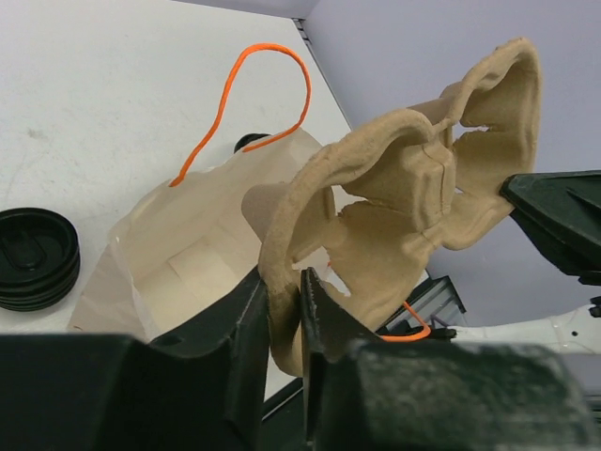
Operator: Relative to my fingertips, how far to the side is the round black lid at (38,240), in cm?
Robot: Roughly 25.4 cm to the left for the round black lid at (38,240).
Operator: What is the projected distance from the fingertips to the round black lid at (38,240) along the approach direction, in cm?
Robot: Close to 13.5 cm.
